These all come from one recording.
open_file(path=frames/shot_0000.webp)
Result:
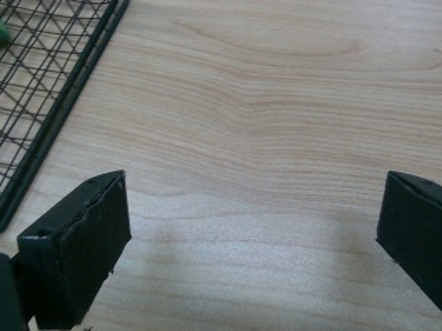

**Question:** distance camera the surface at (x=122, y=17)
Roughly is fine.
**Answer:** 17 centimetres

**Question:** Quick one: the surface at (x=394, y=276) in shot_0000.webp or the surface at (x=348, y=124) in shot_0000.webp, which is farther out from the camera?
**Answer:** The surface at (x=348, y=124) in shot_0000.webp

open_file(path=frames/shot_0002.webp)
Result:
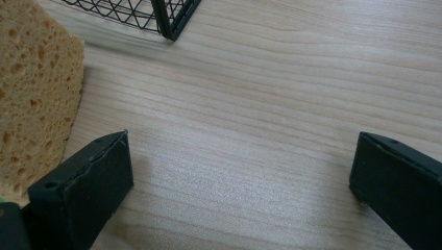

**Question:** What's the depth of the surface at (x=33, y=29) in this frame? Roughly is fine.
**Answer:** 9 centimetres

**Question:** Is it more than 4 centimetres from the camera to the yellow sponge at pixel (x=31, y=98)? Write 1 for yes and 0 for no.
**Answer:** 1

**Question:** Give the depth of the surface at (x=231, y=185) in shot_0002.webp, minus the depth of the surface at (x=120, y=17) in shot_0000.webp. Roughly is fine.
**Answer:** -7 centimetres

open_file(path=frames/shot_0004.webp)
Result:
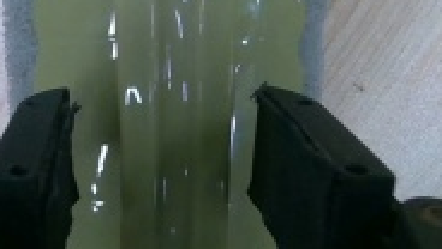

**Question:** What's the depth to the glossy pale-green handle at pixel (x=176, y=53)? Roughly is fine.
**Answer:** 10 centimetres

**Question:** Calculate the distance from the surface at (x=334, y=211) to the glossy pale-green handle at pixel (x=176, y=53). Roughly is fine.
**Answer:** 4 centimetres

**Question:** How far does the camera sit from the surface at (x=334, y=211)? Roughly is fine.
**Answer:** 8 centimetres

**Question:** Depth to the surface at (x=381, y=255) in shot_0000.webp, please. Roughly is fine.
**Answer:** 11 centimetres

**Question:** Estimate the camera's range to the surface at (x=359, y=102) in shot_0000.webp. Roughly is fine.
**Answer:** 13 centimetres

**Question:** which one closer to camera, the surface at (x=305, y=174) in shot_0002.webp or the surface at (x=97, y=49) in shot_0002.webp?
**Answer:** The surface at (x=305, y=174) in shot_0002.webp

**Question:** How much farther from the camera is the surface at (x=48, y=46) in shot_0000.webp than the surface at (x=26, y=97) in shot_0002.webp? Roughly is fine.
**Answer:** 8 centimetres

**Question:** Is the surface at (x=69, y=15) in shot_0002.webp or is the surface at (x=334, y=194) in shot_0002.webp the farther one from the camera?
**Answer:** The surface at (x=69, y=15) in shot_0002.webp

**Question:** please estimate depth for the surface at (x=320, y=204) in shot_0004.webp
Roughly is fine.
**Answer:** 8 centimetres

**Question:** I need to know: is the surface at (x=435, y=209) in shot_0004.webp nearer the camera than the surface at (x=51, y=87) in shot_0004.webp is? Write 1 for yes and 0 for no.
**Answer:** 1

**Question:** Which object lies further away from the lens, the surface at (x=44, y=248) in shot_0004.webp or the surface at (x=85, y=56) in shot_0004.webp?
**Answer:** The surface at (x=85, y=56) in shot_0004.webp

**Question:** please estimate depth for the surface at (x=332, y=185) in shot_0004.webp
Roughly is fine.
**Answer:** 8 centimetres

